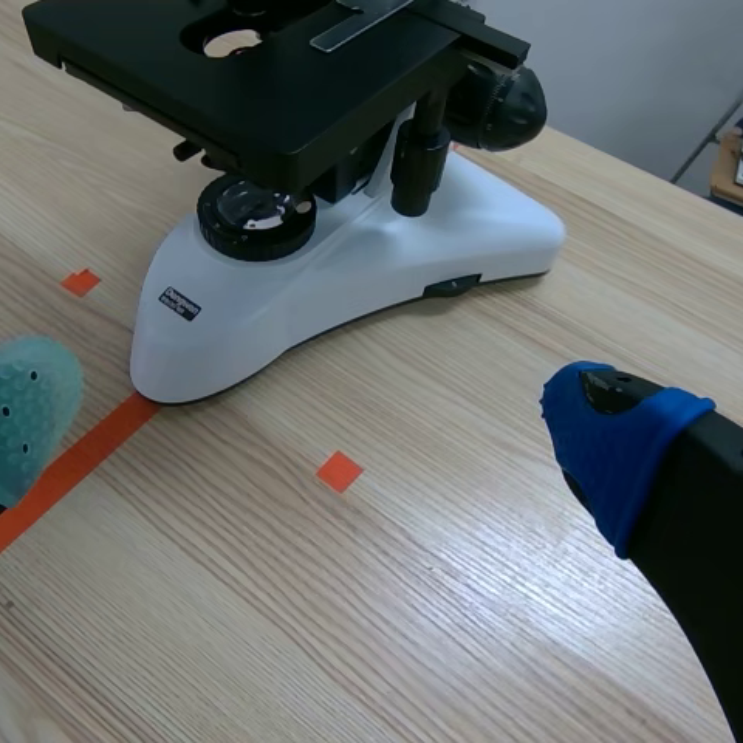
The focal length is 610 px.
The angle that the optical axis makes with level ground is 55 degrees.
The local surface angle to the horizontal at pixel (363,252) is 47 degrees.
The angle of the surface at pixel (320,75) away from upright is 87 degrees.
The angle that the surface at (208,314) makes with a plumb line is 66 degrees.
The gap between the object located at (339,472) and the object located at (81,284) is 0.20m.
